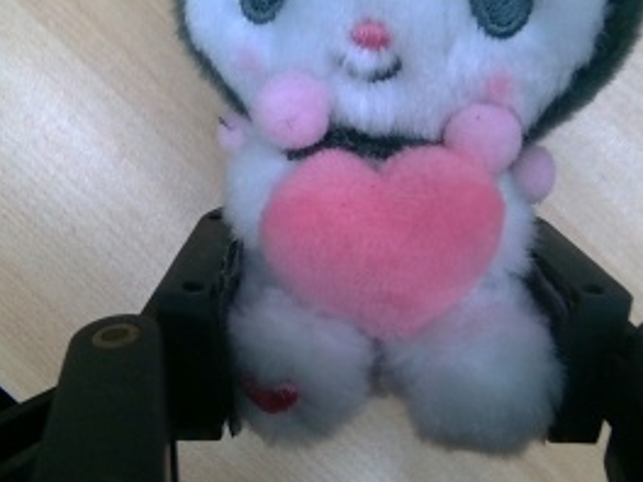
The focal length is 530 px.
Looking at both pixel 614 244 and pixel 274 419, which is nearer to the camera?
pixel 274 419

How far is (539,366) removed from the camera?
76 mm

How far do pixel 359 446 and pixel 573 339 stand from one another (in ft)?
0.335

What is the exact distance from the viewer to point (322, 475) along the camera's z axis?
165 millimetres

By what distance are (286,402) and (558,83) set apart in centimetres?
6.0

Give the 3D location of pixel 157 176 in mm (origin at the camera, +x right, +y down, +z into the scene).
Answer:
(-48, -19, 155)

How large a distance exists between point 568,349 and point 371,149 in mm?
41

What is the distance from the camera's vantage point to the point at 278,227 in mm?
75

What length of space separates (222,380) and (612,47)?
2.87 inches

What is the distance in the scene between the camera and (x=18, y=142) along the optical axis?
155 millimetres

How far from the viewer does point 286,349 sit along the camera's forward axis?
0.256ft

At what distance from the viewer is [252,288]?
0.087 m

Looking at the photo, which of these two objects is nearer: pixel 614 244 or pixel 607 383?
pixel 607 383

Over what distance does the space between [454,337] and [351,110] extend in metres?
0.036

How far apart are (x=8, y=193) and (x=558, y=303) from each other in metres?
0.153

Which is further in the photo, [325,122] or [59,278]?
[59,278]

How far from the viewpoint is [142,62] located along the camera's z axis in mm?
152

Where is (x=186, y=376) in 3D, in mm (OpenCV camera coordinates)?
(-20, 20, 79)

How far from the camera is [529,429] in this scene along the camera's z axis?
0.244ft

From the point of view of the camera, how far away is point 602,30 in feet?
0.229

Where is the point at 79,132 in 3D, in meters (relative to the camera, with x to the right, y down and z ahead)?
(-0.071, -0.032, 0.154)
